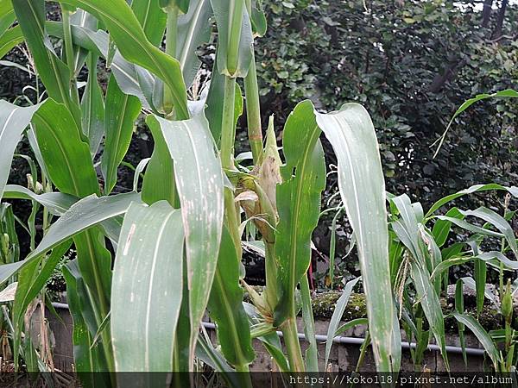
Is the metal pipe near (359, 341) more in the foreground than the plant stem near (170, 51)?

Nope

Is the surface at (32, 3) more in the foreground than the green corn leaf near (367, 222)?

Nope

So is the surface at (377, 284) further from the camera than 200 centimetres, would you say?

Nope

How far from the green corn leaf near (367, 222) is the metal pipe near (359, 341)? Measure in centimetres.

I'd say 192.4 centimetres.

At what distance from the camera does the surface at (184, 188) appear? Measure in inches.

Maybe 54.8 inches.

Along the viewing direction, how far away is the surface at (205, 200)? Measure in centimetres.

Roughly 138.4 centimetres from the viewpoint.

